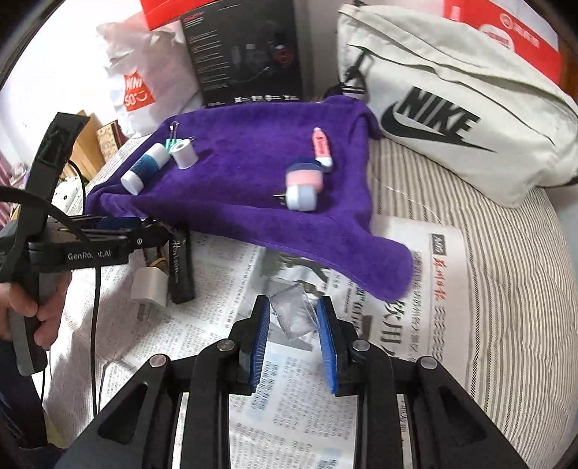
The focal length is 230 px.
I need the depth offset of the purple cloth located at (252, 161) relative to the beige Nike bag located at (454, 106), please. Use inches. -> 3.9 inches
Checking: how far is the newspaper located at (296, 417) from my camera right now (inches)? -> 4.1 inches
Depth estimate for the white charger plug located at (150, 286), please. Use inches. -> 5.9 inches
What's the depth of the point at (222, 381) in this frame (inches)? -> 2.3 inches
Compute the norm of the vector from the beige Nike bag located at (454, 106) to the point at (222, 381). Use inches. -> 11.1 inches
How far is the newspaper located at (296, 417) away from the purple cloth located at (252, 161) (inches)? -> 10.0 inches
